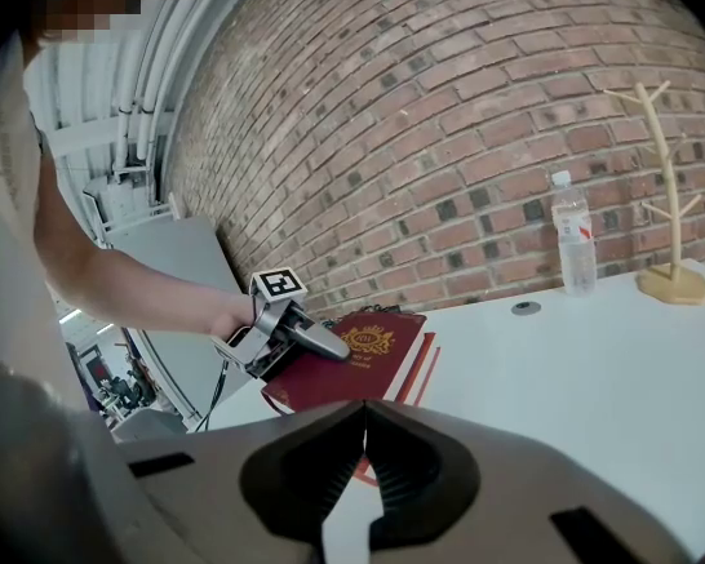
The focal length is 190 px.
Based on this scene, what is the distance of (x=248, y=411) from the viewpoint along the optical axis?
40.5 cm

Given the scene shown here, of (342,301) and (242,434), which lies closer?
(242,434)

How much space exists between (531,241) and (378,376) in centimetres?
41.8

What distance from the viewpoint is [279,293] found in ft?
0.89

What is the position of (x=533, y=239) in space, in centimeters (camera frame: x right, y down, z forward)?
(38.0, -10.1, 31.7)

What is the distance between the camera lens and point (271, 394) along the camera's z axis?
8.44 inches

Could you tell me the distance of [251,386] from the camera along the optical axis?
0.52 metres

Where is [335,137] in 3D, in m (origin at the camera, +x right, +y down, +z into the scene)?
(-0.052, -0.402, 0.485)

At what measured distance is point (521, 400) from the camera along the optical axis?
15.7cm

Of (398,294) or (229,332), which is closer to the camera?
(229,332)

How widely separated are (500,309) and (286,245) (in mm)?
716

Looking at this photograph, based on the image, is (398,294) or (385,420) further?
(398,294)

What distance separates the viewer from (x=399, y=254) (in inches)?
19.94

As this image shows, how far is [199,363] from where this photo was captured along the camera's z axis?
58.6cm

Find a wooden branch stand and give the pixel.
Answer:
(675, 236)

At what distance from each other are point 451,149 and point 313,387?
1.677ft

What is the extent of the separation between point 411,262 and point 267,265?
2.092 feet

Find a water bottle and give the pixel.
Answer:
(575,232)

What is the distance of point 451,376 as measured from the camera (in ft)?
0.83
